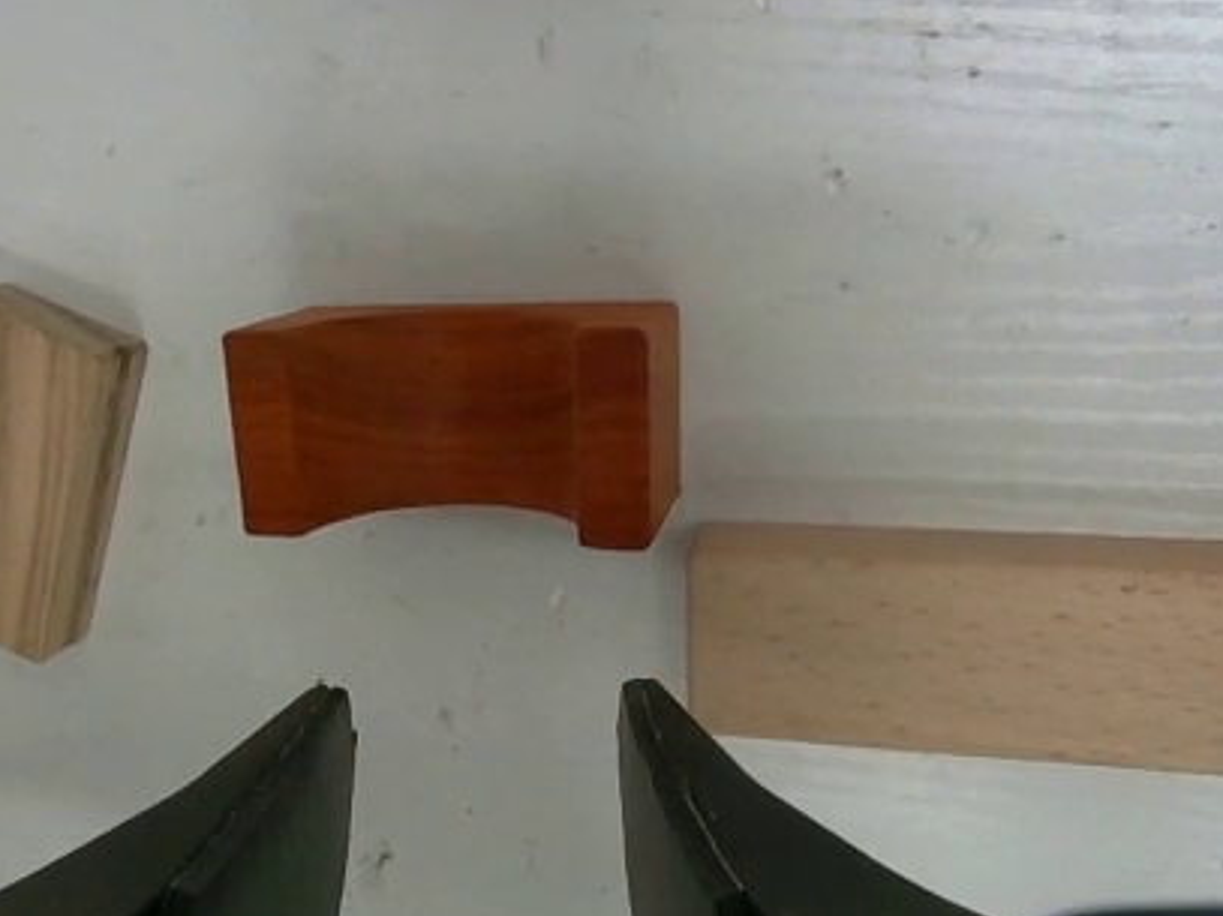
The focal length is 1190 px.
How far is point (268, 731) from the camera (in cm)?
12.5
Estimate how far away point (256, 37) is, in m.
0.178
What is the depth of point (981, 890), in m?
0.191
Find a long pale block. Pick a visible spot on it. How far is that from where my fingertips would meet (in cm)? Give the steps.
Where the fingertips would meet: at (484, 708), depth ≈ 14.9 cm
Long pale block: at (1032, 647), depth ≈ 16.3 cm
Ahead = object depth - fingertip depth = 16.3 - 14.9 = 1.4 cm
Right of the fingertips ≈ 7.5 cm
Down from the fingertips ≈ -0.6 cm
Distance = sqrt(ahead^2 + right^2 + down^2) = sqrt(1.4^2 + 7.5^2 + (-0.6)^2) = 7.7 cm
